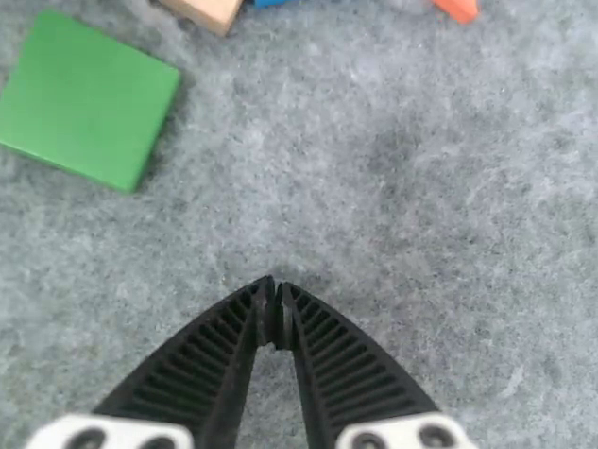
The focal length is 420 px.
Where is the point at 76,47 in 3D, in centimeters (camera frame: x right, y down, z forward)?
(-5.5, -4.4, 10.7)

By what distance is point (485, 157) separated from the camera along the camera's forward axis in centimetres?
15.1

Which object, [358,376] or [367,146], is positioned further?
[367,146]

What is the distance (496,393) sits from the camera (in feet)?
0.51

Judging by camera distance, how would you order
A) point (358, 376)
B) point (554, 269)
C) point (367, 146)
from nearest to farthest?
point (358, 376) → point (367, 146) → point (554, 269)

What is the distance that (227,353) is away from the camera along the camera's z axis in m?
0.10

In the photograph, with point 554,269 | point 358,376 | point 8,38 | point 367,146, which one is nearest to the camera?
point 358,376

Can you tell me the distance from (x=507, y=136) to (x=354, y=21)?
2.72 inches

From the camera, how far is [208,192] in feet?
0.41

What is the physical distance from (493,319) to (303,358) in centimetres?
9.1

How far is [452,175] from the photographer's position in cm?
14.8

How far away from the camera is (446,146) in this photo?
14.7cm

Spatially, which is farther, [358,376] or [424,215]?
[424,215]

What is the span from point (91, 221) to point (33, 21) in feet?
0.18

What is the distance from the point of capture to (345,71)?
13.6cm

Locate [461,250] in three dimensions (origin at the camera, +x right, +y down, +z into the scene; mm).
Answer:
(58, 9, 150)

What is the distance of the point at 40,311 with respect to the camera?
0.11 meters

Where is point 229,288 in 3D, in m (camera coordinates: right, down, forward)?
(-0.021, 0.019, 0.128)

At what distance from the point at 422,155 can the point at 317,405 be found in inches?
3.66

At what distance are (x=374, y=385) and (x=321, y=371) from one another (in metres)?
0.01

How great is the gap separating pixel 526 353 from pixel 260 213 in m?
0.12

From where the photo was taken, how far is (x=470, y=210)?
15.0cm
